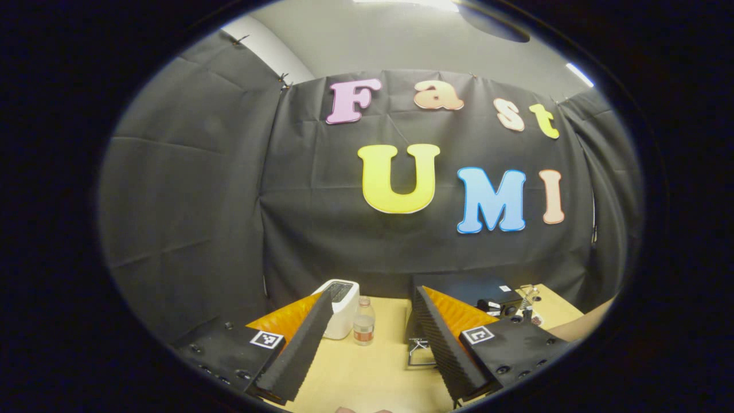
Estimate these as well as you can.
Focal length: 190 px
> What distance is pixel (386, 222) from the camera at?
29.1in
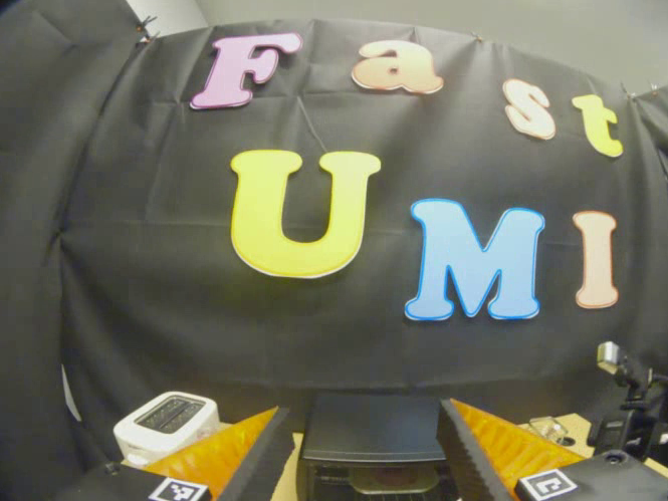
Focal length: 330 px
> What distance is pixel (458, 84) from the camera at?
30.1in
